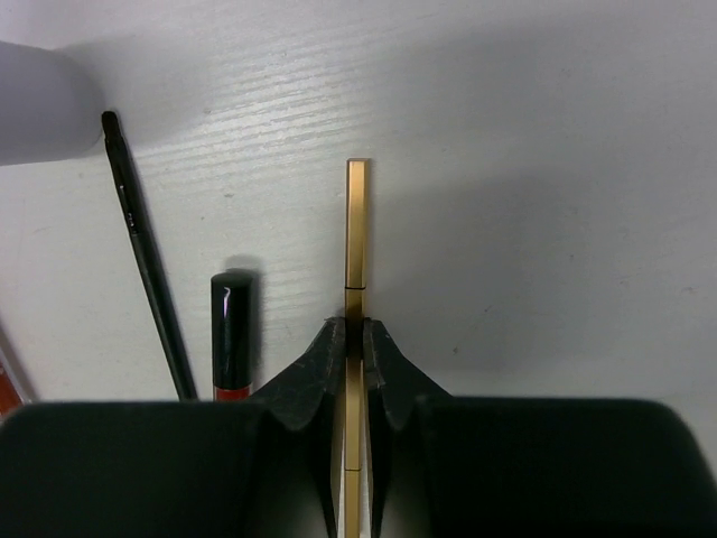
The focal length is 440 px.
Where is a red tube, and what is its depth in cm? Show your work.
Position in the image: (232, 337)
Opposite edges: (212, 335), (252, 335)
Size in pixels = 252 − 212 = 40 px
True size ≈ 1.3 cm
Distance from the camera = focal length × true size ÷ size in pixels = 440 × 1.3 ÷ 40 = 14.3 cm
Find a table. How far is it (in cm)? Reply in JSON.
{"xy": [538, 168], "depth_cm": 13.0}
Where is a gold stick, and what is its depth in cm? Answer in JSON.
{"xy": [355, 224], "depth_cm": 13.8}
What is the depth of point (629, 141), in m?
0.125
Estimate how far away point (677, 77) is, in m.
0.119
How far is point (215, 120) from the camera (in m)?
0.132
